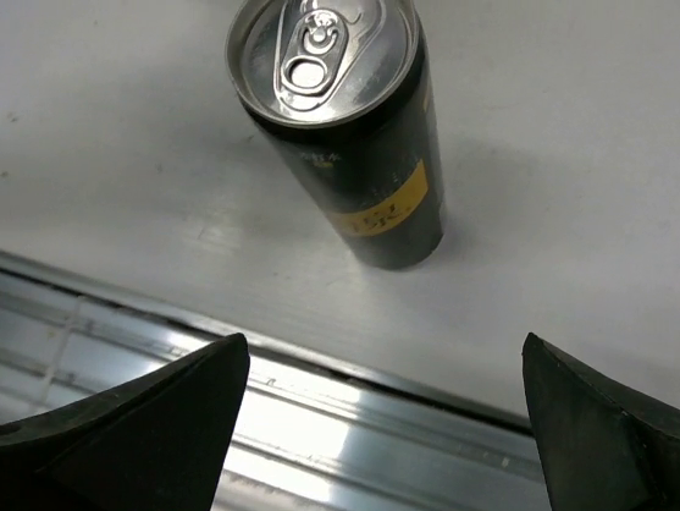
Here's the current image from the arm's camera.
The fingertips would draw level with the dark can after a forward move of 0.044 m.
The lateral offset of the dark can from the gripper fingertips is 0.014 m to the left.
